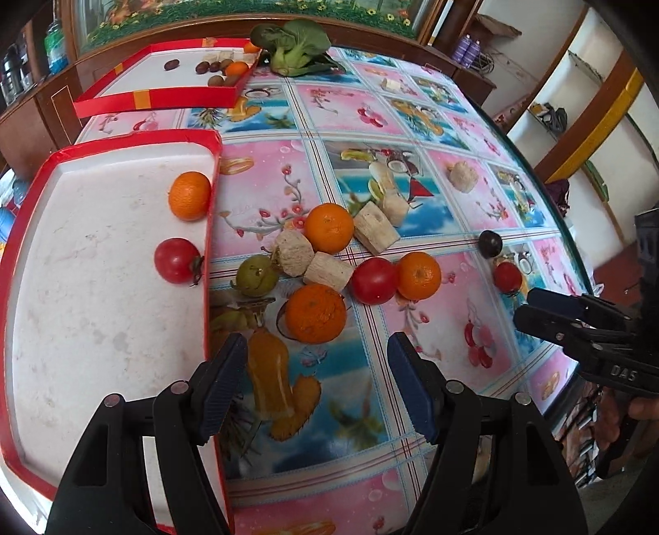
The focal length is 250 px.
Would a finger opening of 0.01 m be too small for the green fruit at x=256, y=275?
yes
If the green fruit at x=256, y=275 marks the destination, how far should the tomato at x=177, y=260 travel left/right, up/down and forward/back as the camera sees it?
right 0.047 m; down 0.009 m; forward 0.013 m
